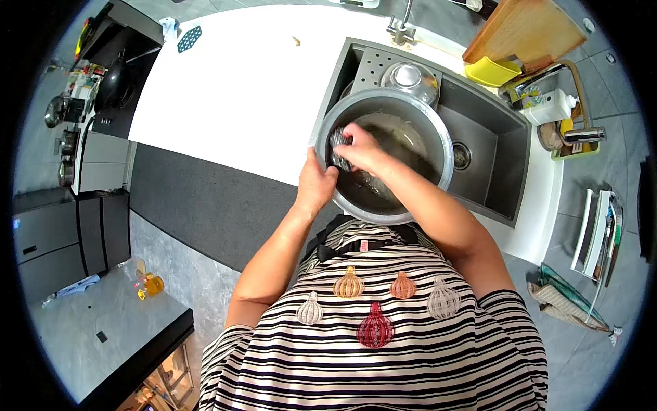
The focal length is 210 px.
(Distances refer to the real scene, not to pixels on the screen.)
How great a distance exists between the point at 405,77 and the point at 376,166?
29.9cm

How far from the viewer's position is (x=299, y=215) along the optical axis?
0.350 m

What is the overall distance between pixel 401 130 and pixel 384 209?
0.205 m

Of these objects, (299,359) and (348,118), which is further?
(348,118)

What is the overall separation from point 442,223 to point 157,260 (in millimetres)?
2455

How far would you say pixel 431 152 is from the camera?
1.453 feet

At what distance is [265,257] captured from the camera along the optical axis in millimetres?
346

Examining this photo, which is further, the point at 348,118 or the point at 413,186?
the point at 348,118

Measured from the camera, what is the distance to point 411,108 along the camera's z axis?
1.347ft

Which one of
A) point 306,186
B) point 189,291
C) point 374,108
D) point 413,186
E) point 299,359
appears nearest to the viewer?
point 299,359

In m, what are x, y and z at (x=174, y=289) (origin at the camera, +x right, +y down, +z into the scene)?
(-1.669, 0.821, 1.600)

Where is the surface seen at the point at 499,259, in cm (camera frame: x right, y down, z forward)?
(24.5, 7.3, 23.5)

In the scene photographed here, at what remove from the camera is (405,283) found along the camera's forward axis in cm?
22.7

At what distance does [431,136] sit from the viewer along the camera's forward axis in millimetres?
414

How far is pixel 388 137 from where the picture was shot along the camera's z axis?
19.85 inches

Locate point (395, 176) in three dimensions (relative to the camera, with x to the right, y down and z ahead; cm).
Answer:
(9.9, -5.5, 33.4)

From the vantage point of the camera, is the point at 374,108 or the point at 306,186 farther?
the point at 374,108

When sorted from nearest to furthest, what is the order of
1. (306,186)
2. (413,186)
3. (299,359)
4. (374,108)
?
(299,359), (413,186), (306,186), (374,108)

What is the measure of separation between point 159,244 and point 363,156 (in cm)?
221.9

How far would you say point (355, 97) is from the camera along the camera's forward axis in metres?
0.380

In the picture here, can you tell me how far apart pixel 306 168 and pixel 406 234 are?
22.0cm

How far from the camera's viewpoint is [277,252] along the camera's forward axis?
345mm

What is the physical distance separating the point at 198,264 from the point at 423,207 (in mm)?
1888
